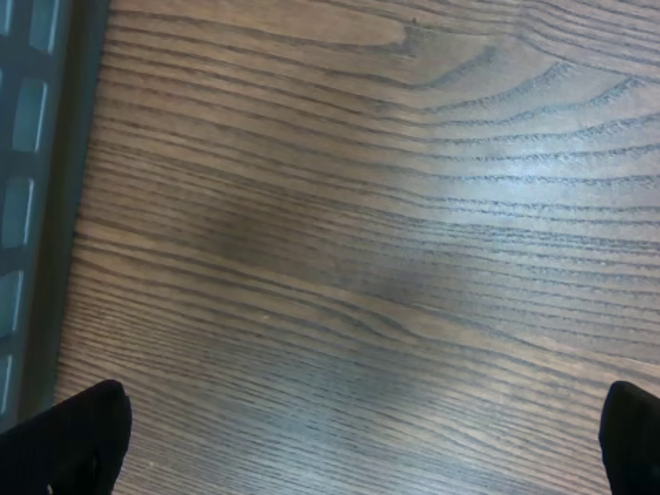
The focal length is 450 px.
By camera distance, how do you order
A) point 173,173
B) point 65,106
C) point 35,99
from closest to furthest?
point 35,99, point 65,106, point 173,173

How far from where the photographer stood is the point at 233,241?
0.714 ft

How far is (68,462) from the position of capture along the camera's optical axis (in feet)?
0.26

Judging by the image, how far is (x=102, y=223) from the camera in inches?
8.92

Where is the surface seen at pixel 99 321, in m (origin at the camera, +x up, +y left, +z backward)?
(-0.037, 0.116, -0.234)

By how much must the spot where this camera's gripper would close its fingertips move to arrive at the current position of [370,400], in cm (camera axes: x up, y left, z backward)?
(-4.1, -1.5, -12.2)

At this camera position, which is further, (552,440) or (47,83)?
(552,440)

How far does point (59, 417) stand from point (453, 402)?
0.576 feet

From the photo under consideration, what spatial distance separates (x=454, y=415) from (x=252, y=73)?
0.614 feet

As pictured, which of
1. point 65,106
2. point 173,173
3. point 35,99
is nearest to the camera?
point 35,99

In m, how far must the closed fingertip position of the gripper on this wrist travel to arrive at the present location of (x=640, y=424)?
0.05

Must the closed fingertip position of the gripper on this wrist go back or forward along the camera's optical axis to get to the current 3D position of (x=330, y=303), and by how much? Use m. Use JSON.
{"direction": "forward", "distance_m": 0.119}

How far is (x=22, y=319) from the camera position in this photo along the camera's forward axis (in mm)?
190

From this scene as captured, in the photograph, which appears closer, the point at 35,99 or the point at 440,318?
the point at 35,99

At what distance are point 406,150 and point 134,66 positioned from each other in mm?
133

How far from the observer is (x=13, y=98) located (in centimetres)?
15.9

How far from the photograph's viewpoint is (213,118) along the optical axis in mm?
212

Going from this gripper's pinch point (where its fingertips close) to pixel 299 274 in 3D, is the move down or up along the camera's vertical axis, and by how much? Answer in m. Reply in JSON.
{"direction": "up", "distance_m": 0.021}

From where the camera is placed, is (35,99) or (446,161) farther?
(446,161)

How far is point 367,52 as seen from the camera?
0.648 ft

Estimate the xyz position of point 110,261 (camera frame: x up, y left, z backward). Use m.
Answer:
(-0.007, 0.108, -0.229)

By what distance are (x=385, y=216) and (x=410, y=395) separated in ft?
0.29

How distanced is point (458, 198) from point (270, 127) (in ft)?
0.30

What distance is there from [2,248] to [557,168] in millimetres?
224

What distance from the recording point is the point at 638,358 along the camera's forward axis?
19.5 centimetres

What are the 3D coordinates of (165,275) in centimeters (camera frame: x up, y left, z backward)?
(-1.4, 8.0, -22.5)

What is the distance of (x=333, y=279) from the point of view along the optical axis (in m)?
0.21
